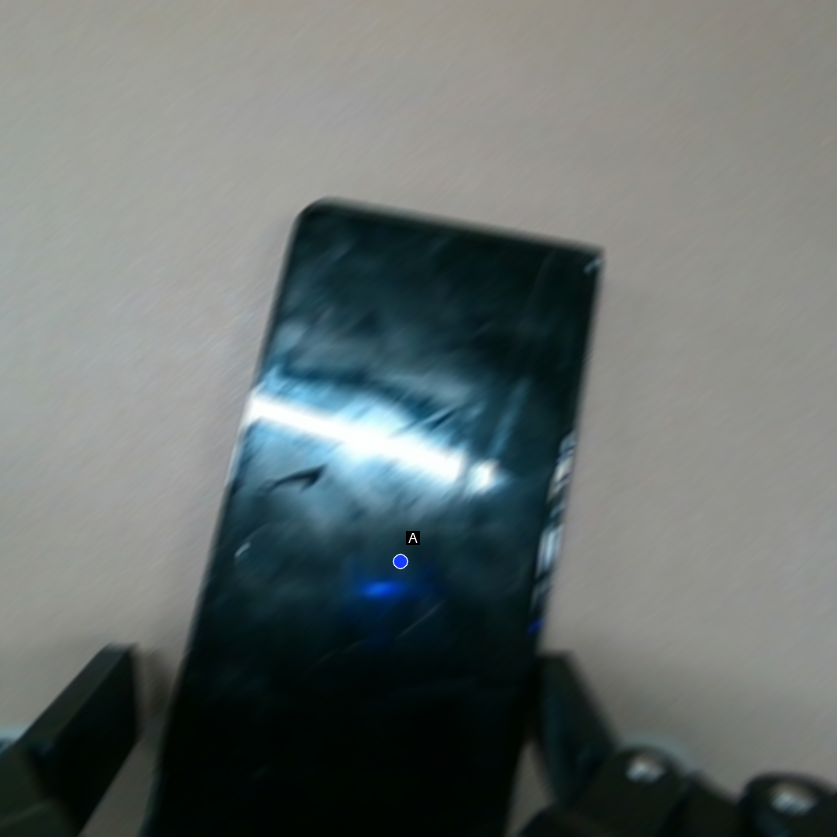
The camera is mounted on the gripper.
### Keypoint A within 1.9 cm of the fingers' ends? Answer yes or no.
No

